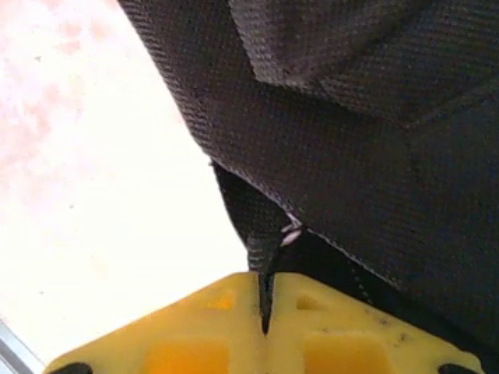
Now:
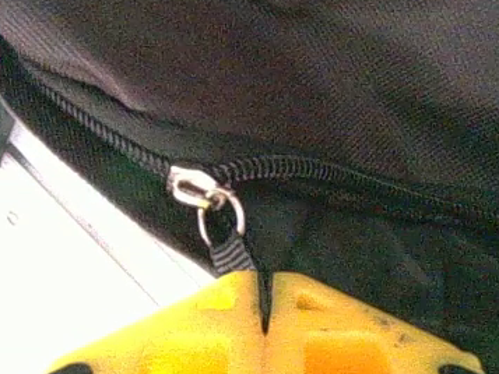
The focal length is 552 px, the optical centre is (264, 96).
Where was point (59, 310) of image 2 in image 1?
out of view
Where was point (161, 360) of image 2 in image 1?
on the gripper
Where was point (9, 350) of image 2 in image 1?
out of view
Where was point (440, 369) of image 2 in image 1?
on the gripper
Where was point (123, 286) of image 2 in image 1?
out of view
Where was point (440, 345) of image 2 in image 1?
on the gripper
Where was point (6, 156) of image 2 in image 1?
out of view
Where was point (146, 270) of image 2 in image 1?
out of view
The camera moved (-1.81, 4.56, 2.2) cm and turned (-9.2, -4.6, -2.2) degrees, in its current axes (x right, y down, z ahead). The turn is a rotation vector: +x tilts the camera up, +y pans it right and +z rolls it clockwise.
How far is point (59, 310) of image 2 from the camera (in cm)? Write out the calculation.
In image 1: out of view, so can't triangulate
Depth by eye ≈ 32.4 cm
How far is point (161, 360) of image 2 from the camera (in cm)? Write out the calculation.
In image 1: it moves with the camera, so can't triangulate
Depth by eye ≈ 7.1 cm
